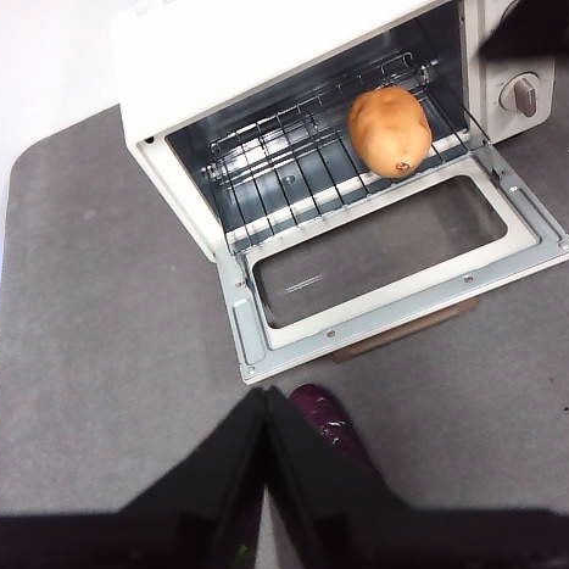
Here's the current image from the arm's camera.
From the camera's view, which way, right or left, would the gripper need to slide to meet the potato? right
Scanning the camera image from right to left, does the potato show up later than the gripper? no
